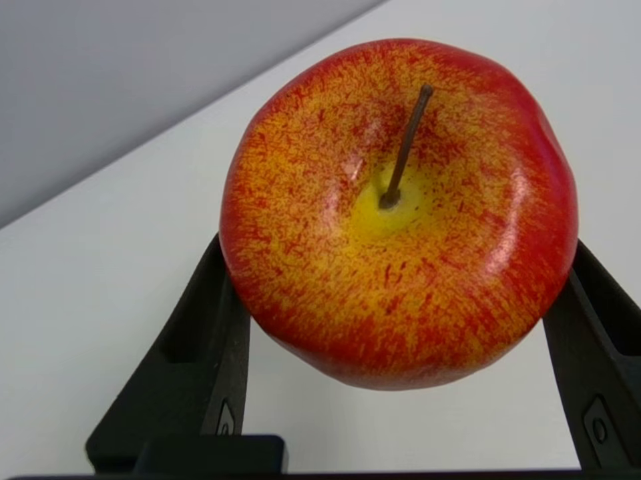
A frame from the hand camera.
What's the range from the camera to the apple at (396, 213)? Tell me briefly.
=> Close to 8.0cm.
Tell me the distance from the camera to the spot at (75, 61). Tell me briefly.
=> Close to 28.4cm.
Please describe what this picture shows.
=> The picture shows a red and yellow apple with a brown stem, positioned between the two black fingers of a gripper against a plain white background.
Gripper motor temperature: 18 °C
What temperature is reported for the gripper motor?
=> The reported gripper motor temperature is 18 °C.
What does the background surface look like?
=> The background surface is plain and white, with a greyish area in the upper left corner.
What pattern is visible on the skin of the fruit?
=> The skin is covered in red streaks and speckles over a yellow-orange base.
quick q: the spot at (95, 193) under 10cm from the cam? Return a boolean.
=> False
